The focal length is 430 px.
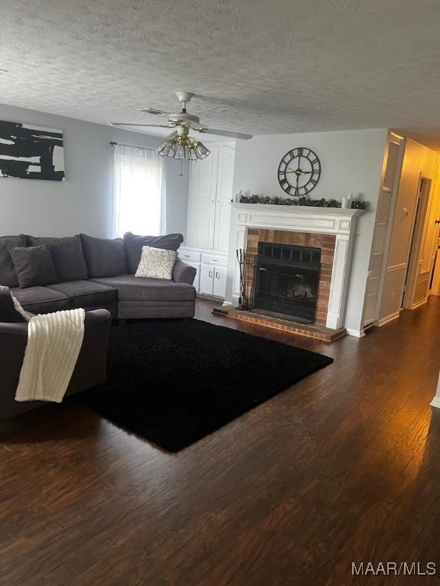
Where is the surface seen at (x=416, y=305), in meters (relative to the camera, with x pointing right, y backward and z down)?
(3.25, -7.18, 0.21)

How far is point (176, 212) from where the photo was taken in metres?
7.18

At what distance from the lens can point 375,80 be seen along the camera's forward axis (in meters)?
3.06

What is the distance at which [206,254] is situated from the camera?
698 centimetres

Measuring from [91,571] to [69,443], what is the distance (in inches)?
39.7

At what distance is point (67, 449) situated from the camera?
2586 millimetres

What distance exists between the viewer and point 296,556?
1.89 m

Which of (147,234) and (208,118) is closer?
(208,118)

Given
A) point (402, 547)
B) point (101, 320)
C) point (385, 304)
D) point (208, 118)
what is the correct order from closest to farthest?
point (402, 547) < point (101, 320) < point (208, 118) < point (385, 304)

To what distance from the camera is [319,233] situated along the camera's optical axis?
17.7 ft

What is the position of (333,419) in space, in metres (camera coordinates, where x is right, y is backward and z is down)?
(0.83, -3.18, 0.92)

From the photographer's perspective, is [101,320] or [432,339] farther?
[432,339]

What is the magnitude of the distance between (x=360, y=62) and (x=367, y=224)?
2657mm

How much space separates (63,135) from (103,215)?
1.19m

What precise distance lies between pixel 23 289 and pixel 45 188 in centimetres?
163

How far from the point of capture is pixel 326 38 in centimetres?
238

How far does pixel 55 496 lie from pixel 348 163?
181 inches

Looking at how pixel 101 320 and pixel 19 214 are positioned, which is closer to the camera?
pixel 101 320

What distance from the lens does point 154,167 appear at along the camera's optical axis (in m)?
6.75

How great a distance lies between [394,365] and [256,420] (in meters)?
1.98

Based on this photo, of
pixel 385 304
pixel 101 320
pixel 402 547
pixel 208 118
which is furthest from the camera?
pixel 385 304

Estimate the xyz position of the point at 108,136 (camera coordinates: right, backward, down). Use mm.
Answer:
(-1572, -6109, -2194)

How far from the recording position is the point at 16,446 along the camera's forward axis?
259 centimetres
